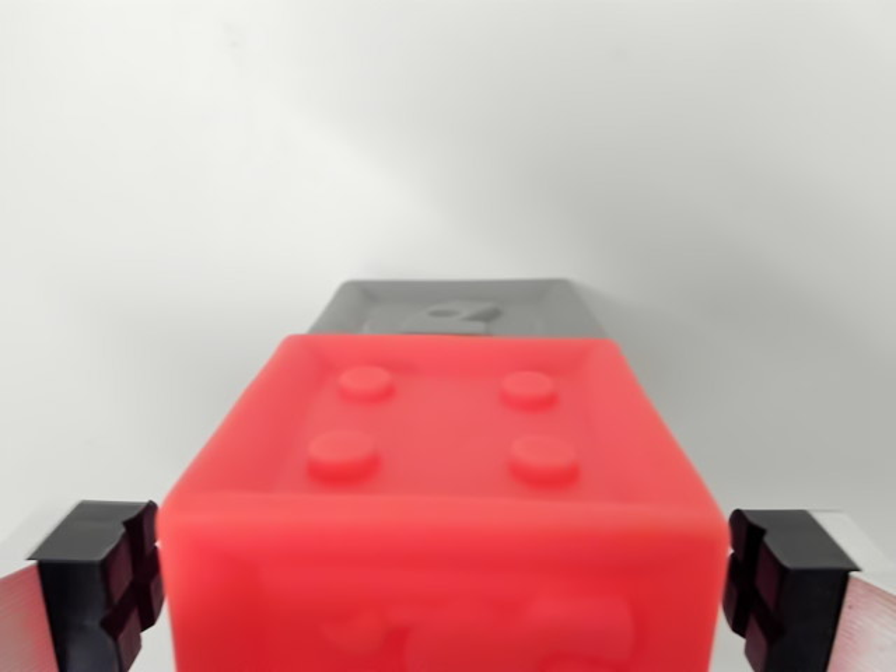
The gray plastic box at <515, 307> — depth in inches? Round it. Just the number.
6
